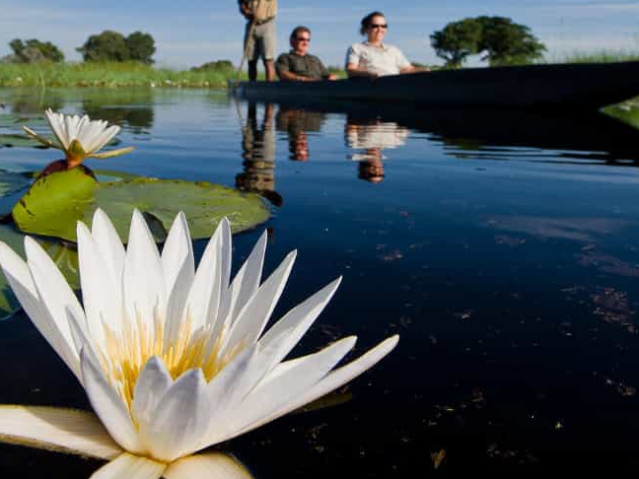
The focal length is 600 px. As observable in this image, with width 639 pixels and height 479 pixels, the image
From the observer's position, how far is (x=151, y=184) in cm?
198

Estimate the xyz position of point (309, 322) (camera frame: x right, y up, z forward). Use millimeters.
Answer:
(-11, -94, 686)

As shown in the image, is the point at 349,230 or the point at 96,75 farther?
the point at 96,75

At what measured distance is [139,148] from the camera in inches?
158

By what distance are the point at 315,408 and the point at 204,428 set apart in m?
0.25

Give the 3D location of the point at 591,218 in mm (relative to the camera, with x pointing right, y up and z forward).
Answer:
(889, 69, 1906)

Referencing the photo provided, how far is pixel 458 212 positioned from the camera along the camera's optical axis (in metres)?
2.01

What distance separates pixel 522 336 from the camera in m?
1.00

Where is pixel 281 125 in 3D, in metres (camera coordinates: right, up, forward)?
(-0.37, 1.13, 5.99)

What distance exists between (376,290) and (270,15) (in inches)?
451

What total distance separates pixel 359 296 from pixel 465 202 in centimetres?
112

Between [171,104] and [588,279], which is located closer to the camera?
[588,279]

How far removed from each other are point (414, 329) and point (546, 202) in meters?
1.34

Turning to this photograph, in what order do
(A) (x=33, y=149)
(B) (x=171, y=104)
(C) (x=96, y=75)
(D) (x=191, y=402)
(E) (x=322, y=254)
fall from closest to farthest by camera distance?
(D) (x=191, y=402)
(E) (x=322, y=254)
(A) (x=33, y=149)
(B) (x=171, y=104)
(C) (x=96, y=75)

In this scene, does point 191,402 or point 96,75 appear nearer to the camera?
point 191,402

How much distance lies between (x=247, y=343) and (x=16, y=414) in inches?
9.5

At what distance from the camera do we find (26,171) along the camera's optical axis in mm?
2656

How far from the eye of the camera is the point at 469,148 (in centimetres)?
396

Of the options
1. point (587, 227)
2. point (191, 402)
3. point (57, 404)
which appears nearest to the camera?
point (191, 402)

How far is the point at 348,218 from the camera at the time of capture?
1883 mm

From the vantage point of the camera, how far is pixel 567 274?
51.6 inches

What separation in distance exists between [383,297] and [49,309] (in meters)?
0.68

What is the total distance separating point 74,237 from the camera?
55.7 inches
